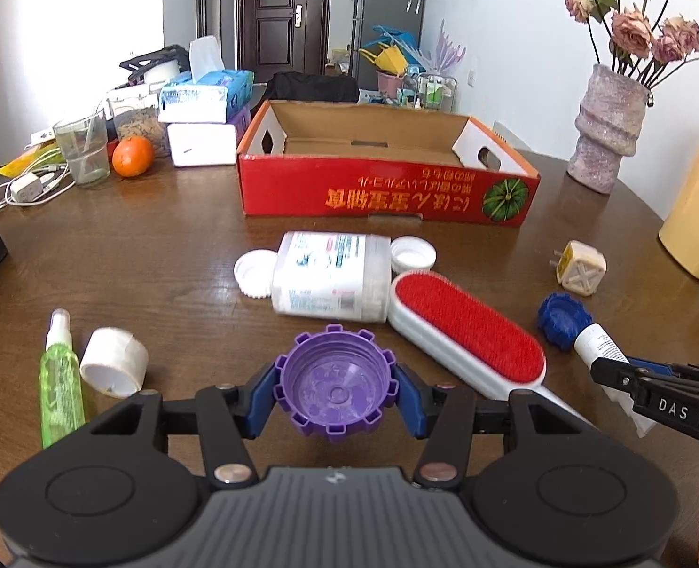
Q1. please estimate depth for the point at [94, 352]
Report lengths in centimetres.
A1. 16.9 cm from the camera.

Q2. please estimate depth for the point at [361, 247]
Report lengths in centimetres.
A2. 25.9 cm from the camera.

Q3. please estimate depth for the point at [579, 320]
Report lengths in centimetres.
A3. 25.9 cm from the camera.

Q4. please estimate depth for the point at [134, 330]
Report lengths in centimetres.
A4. 23.5 cm from the camera.

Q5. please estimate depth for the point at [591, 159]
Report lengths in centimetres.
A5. 51.9 cm from the camera.

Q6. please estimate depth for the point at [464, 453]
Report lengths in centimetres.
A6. 6.6 cm from the camera.

